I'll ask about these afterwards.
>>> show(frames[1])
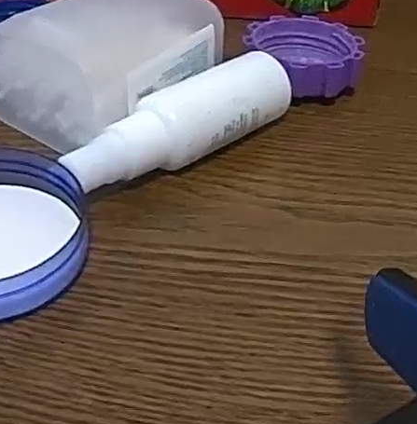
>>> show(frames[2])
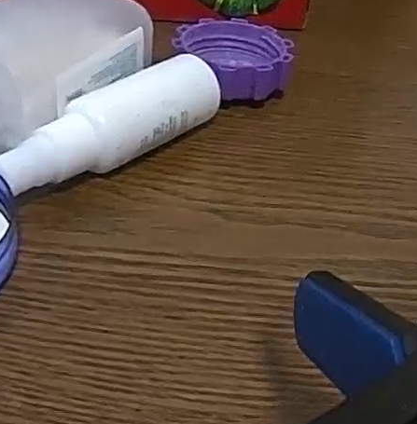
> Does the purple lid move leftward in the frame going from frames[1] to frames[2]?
Yes
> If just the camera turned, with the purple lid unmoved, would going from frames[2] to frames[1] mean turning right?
No
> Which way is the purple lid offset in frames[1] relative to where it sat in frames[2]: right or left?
Right
